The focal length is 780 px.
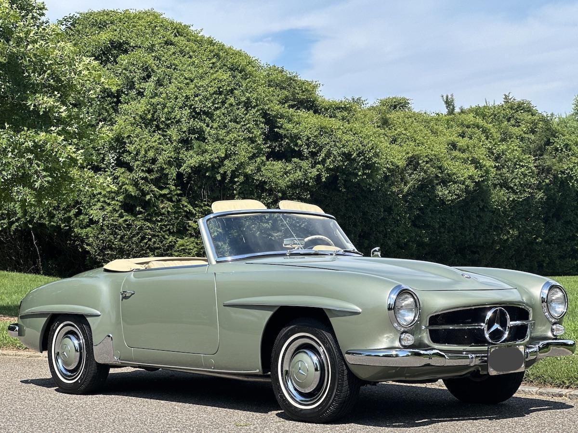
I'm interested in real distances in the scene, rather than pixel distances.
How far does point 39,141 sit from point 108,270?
7.80 meters

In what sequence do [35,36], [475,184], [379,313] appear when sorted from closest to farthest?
1. [379,313]
2. [35,36]
3. [475,184]

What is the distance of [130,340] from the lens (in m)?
6.88

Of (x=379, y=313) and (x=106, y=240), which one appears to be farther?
(x=106, y=240)

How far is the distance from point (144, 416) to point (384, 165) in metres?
26.1

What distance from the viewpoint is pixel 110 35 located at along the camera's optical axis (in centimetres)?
2825

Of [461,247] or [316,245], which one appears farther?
[461,247]

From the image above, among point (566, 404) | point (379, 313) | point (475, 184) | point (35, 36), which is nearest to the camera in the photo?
point (379, 313)

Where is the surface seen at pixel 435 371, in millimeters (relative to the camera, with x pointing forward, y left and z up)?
(5348, -1000, -1059)

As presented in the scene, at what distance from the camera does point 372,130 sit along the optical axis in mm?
31750

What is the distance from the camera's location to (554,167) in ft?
134

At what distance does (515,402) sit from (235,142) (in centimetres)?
2006

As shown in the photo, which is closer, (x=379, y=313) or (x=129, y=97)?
(x=379, y=313)

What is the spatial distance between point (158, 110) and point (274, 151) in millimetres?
5280

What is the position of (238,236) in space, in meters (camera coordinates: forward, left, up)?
(6.79, 0.44, -0.18)

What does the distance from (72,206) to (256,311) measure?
21.5 metres

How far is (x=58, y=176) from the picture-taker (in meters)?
15.2

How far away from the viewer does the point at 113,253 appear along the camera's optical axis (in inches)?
998

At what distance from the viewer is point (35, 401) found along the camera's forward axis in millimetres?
6793

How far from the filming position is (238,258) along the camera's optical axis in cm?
657

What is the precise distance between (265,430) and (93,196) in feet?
69.9

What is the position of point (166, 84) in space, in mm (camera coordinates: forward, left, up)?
(26672, 4166, 4511)

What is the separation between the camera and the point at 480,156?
3831cm
